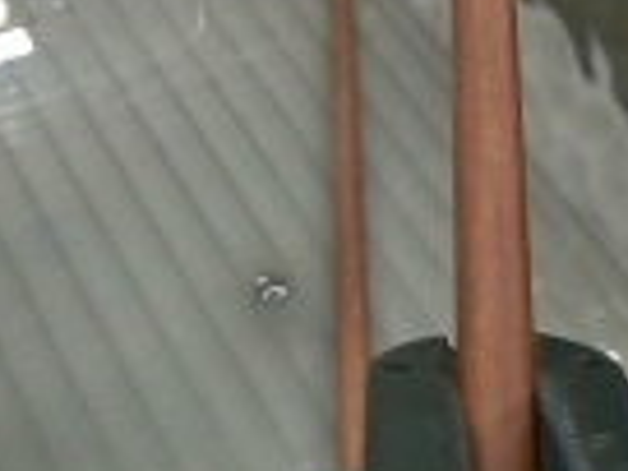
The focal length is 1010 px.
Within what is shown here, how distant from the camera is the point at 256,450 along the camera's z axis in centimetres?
19.8

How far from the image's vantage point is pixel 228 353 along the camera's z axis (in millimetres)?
210

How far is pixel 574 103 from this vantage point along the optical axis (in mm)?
221

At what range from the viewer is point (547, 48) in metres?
0.223

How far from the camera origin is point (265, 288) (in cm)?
22.0

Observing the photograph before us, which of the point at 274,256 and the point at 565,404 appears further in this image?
the point at 274,256

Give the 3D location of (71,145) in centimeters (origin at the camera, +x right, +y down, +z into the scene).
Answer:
(-5.5, -2.0, 24.2)

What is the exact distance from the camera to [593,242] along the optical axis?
0.229m

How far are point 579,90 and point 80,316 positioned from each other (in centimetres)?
11.7

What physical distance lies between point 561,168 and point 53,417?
0.412ft

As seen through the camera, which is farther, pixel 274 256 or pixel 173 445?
pixel 274 256

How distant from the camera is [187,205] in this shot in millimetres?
232

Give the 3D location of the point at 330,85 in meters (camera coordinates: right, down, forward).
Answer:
(0.005, -0.037, 0.255)

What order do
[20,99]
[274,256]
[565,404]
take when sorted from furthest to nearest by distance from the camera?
1. [20,99]
2. [274,256]
3. [565,404]

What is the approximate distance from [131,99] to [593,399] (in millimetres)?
180

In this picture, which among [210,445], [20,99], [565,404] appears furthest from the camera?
[20,99]

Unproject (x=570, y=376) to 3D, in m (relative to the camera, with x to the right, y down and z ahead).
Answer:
(0.026, 0.014, 0.099)

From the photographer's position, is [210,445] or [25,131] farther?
[25,131]

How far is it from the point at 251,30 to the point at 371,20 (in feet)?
0.102

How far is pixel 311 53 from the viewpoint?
0.858ft

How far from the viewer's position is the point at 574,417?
0.088 meters

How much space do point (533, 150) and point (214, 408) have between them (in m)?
0.100

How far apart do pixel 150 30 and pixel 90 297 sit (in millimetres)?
80
